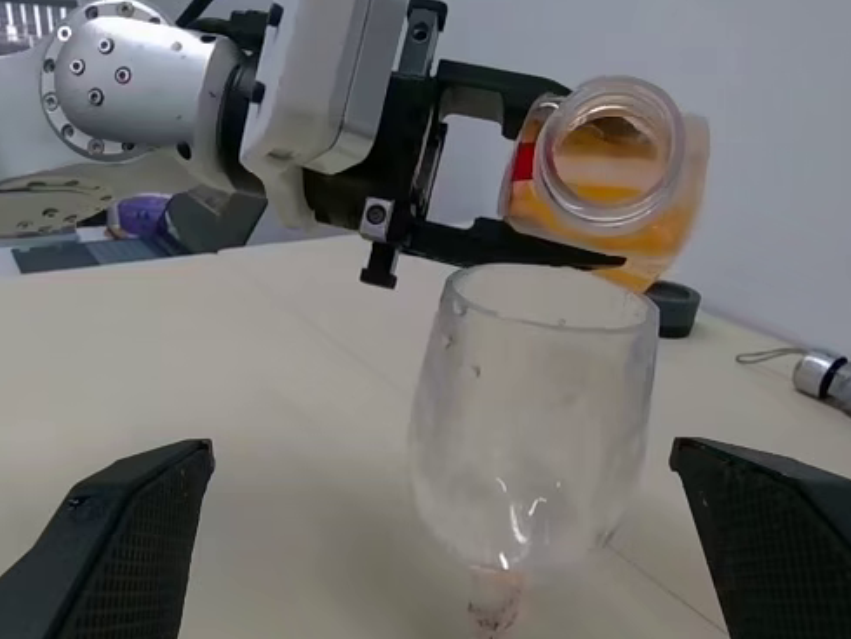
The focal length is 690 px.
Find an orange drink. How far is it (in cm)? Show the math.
Position in the image: (606, 187)
Edge pixels: (522, 127), (696, 214)
Span in pixels = sqrt((696 - 522)^2 + (214 - 127)^2) = 195 px
Physical span: about 5.9 cm
Depth = focal length * physical span / span in pixels = 690 * 5.9 / 195 = 20.9 cm
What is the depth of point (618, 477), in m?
0.200
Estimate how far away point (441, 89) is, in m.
0.221
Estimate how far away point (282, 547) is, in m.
0.345
